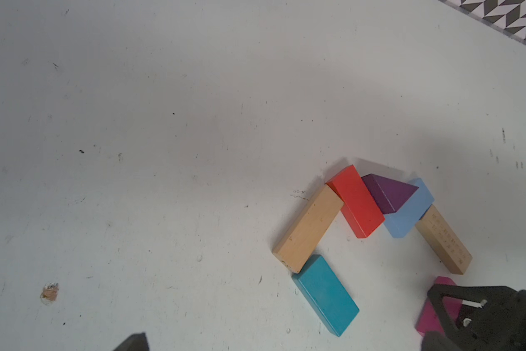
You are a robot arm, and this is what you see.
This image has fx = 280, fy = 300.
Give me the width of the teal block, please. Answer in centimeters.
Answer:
approx. 3.2 cm
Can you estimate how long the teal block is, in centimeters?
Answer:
approx. 6.1 cm
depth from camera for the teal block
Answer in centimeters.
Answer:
approx. 23.5 cm
